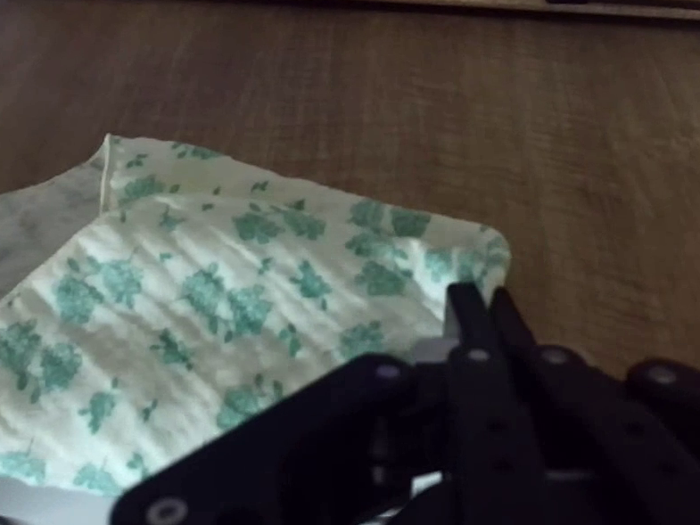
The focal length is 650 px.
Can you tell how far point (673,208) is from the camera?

The camera is 0.237 metres from point (673,208).

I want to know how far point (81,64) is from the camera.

The depth is 0.287 metres.

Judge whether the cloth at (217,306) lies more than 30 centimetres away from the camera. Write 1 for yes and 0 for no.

0

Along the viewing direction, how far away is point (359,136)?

0.260 metres from the camera.

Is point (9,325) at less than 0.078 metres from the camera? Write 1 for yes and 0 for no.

0

